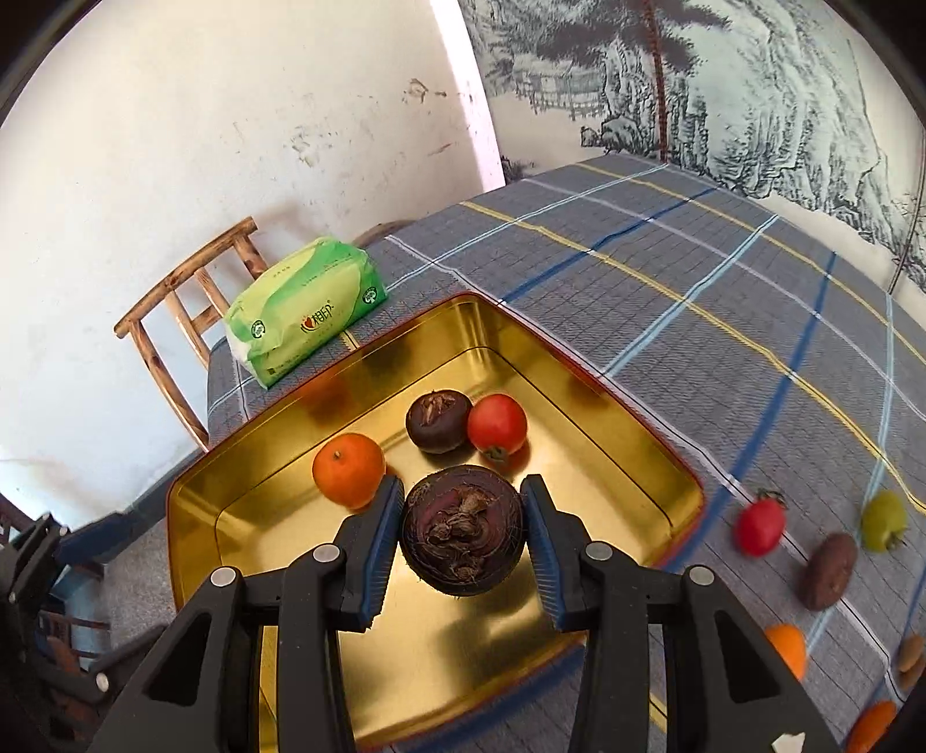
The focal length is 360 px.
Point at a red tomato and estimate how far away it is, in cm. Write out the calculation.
Pixel: (496, 424)
Opposite edges: (476, 402), (518, 449)
Apparent span = sqrt((518 - 476)^2 + (449 - 402)^2) = 63 px
True span ≈ 3.1 cm
Depth = focal length * true span / apparent span = 360 * 3.1 / 63 = 17.7 cm
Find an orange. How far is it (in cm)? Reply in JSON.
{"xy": [348, 469], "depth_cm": 16.7}
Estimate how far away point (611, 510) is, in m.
0.16
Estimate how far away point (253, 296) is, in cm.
25.8
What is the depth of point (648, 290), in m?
0.25
